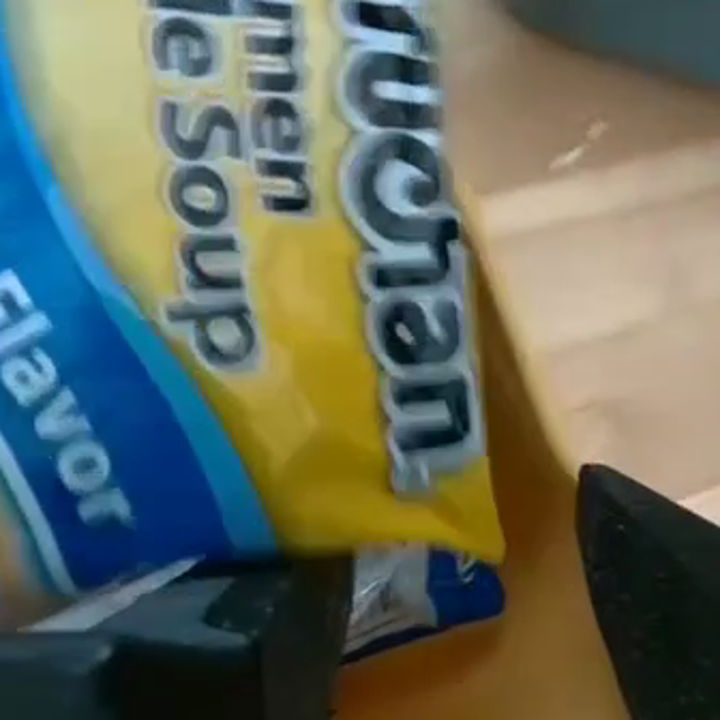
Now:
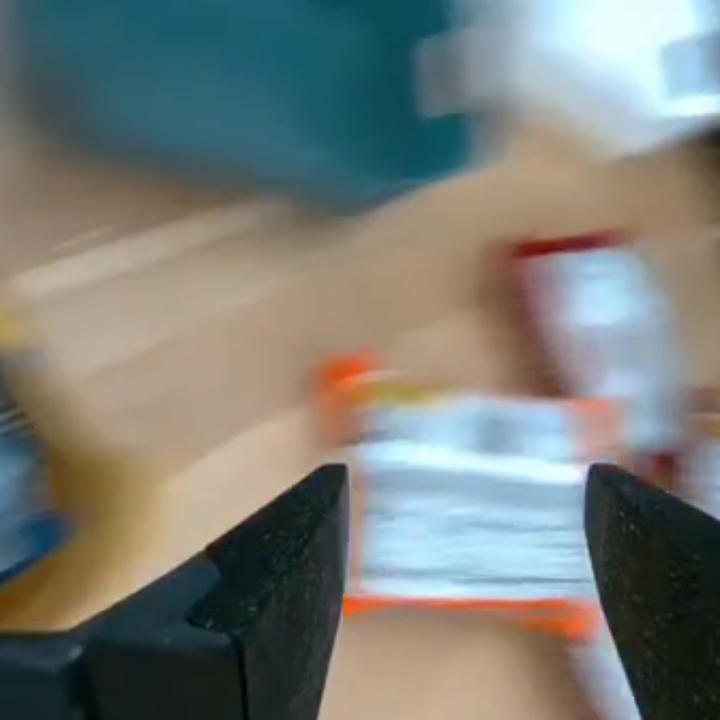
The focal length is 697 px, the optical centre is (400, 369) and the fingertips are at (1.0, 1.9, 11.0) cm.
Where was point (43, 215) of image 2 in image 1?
[532, 119]
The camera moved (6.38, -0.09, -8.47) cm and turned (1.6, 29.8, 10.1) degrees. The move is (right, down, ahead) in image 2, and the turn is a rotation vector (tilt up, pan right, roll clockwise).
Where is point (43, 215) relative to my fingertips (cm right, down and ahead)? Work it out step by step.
Same point in image 1: (532, 119)
Lens distortion: small
With the camera's turn undone = (532, 119) rotated by (-1.6, -29.8, -10.1) degrees = (113, 141)
Shift in y = 141 - 215 = -74 px
Pixels from centre = 141 - 369 = -228 px
Depth = (focal length * move down - pixels from centre * move ahead) / shift = (697 * (-0.09) - (-228) * (-8.47)) / (-74) = (-62.73 - 1931.16) / (-74) = -1993.89 / (-74) = 26.9 cm
Right of the camera = (x - centre x) * depth / focal length = (43 - 400) * 26.9 / 697 = -13.8 cm
Down from the camera = (y - centre y) * depth / focal length = (215 - 369) * 26.9 / 697 = -5.9 cm
From the fingertips = (right, down, depth) - fingertips = (-13.8, -5.9, 26.9) - (1.0, 1.9, 11.0) = (-14.8, -7.8, 15.9) cm
Is that point where the fingertips would close? no
